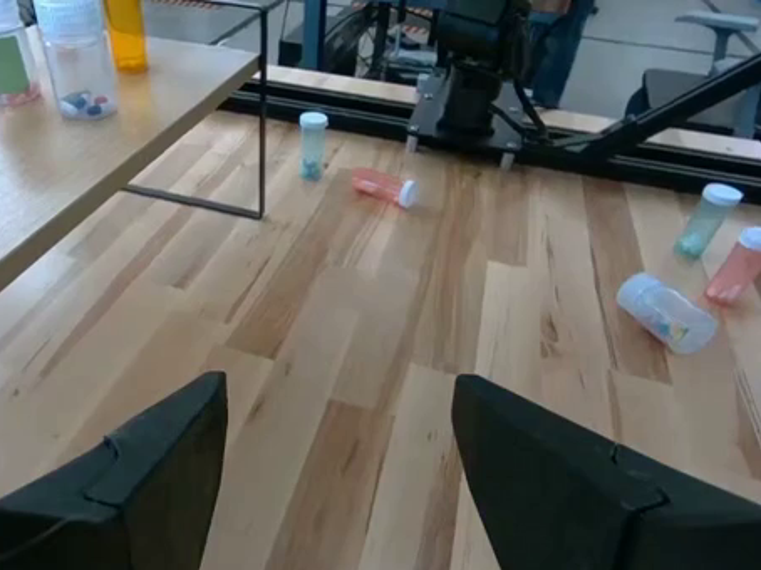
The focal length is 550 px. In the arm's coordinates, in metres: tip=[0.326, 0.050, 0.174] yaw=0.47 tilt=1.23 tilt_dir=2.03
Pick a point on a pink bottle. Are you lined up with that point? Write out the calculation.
Pink bottle: at (758, 245)
Where the gripper would land if it went straight down: below the image
Gap right in the image ≈ 0.328 m
Gap up in the image ≈ 0.261 m
Image right, in the arm's axes = (cos(yaw), sin(yaw)) = (cos(0.47), sin(0.47)) = (0.892, 0.453)
Image up, in the arm's axes = (-sin(yaw), cos(yaw)) = (-0.453, 0.892)
Move = gap right * image right + gap up * image up = 0.328 * (0.892, 0.453) + 0.261 * (-0.453, 0.892) = (0.174, 0.381) m
New position = tip + move = (0.326, 0.050) + (0.174, 0.381) = (0.500, 0.431) m
Length of the move = sqrt(0.174^2 + 0.381^2) = 0.419 m
Lined up (within 0.02 m)? 0.419 >= 0.02, so no
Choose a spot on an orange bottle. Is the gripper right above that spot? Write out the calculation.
Orange bottle: at (133, 41)
Where the gripper would land if it went straight down: below the image
Gap right in the image ≈ -0.125 m
Gap up in the image ≈ 0.321 m
Image right, in the arm's axes = (cos(yaw), sin(yaw)) = (cos(0.47), sin(0.47)) = (0.892, 0.453)
Image up, in the arm's axes = (-sin(yaw), cos(yaw)) = (-0.453, 0.892)
Move = gap right * image right + gap up * image up = -0.125 * (0.892, 0.453) + 0.321 * (-0.453, 0.892) = (-0.257, 0.230) m
New position = tip + move = (0.326, 0.050) + (-0.257, 0.230) = (0.069, 0.280) m
Length of the move = sqrt((-0.257)^2 + 0.230^2) = 0.345 m
Lined up (within 0.02 m)? 0.345 >= 0.02, so no
